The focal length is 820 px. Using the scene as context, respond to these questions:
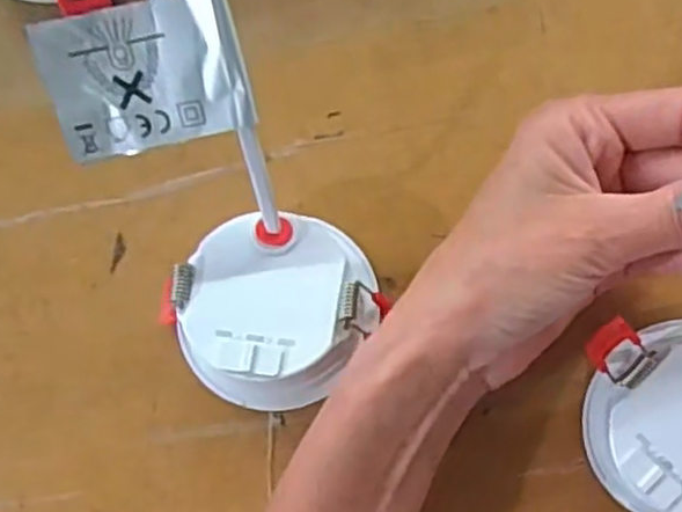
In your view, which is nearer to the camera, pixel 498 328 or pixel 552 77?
pixel 498 328

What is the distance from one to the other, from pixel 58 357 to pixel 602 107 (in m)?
0.220

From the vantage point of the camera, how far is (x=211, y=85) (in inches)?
10.13

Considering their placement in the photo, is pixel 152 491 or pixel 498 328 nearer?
pixel 498 328

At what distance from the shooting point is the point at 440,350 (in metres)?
0.243

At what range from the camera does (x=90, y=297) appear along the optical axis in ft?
1.084

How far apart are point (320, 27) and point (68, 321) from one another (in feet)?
0.482

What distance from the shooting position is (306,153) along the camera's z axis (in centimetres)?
32.1

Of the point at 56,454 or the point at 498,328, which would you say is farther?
the point at 56,454

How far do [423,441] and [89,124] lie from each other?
0.460ft

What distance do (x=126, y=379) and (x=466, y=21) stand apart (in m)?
0.186

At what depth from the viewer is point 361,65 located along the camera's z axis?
319mm

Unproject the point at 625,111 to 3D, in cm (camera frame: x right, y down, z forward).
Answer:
(8.7, -4.4, 24.6)

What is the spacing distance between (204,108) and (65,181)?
0.100 meters

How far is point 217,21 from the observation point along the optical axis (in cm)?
25.3

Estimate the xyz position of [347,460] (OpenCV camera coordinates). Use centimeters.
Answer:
(0.3, 6.3, 24.8)

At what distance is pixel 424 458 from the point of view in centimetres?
26.3

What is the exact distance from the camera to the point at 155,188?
1.072ft

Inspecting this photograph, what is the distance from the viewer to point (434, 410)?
0.256 meters

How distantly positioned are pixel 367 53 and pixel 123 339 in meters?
0.143

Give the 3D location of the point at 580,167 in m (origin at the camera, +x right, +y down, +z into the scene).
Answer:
(0.073, -0.027, 0.247)
